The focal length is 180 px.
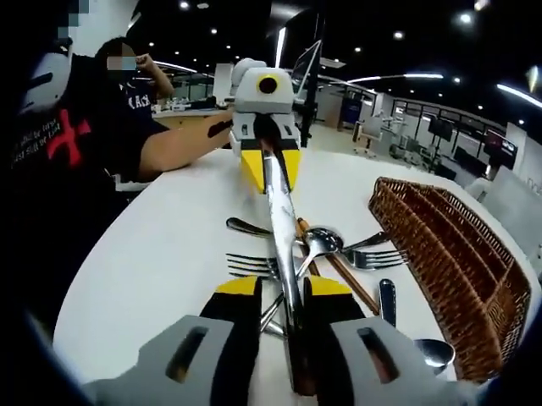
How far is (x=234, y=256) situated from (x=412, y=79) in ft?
18.693

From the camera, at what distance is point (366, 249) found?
7.48 inches

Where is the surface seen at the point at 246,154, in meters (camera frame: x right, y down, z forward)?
(-0.034, -0.043, 0.176)

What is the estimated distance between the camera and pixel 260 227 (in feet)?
0.675

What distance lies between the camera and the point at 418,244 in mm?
152

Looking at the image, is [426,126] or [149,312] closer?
[149,312]

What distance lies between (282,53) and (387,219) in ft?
18.020

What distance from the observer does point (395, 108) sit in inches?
178.60

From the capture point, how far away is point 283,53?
3878 mm

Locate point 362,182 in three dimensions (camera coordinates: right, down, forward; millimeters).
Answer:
(189, -34, 382)

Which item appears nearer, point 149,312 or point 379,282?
point 149,312

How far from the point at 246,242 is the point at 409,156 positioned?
17.110 feet

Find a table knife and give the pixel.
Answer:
(279, 220)

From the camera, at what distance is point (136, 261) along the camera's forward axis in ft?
0.409

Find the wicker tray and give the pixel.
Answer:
[449,253]

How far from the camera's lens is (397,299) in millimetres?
129

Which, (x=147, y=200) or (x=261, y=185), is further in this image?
(x=147, y=200)

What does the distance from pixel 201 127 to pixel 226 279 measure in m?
0.278

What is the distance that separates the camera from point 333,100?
493.5cm
